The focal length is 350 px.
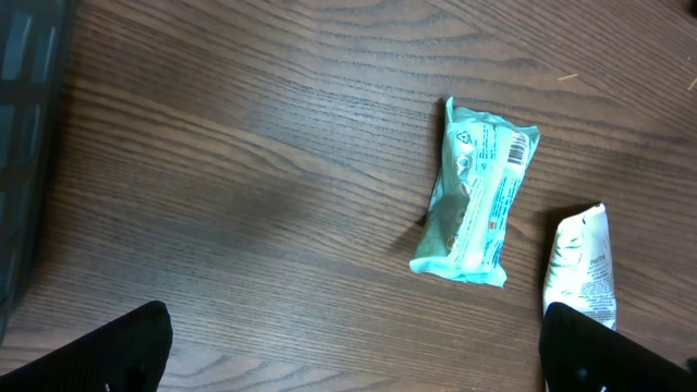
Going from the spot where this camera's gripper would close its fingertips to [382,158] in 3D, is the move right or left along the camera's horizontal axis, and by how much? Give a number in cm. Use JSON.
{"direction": "right", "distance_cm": 2.4}

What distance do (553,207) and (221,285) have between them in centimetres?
27.5

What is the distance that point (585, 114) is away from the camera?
0.943ft

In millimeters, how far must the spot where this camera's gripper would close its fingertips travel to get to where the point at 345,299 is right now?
184

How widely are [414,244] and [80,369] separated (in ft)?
0.769

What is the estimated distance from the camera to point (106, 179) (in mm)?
217

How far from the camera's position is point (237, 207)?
23.9 centimetres

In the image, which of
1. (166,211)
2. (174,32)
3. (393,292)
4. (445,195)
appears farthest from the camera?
(393,292)

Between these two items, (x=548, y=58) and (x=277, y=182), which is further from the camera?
(x=548, y=58)

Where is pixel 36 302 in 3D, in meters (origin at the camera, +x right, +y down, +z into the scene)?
(-0.200, 0.067, 0.223)

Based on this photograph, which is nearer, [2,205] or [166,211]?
[2,205]

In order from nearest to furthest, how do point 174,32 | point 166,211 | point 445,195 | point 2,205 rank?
point 2,205, point 174,32, point 166,211, point 445,195

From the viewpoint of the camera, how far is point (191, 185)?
22.9cm

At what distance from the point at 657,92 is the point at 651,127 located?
0.099 ft

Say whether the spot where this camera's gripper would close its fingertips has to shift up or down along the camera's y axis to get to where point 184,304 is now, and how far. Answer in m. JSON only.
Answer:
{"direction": "down", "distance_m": 0.041}

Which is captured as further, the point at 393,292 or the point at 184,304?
the point at 393,292

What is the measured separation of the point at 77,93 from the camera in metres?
0.204

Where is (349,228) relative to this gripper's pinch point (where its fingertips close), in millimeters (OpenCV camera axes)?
(0, -11, 166)

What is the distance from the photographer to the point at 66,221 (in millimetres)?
217

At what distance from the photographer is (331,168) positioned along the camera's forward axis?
0.814 feet

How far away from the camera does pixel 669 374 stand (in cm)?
6.0

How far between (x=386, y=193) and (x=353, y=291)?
80 mm

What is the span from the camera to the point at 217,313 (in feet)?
0.827

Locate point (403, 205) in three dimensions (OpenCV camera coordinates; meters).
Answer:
(0.040, 0.006, 0.267)

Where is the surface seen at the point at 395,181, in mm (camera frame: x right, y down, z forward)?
(34, -12, 261)

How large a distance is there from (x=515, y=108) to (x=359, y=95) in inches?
4.90

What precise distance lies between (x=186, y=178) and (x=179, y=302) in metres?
0.088
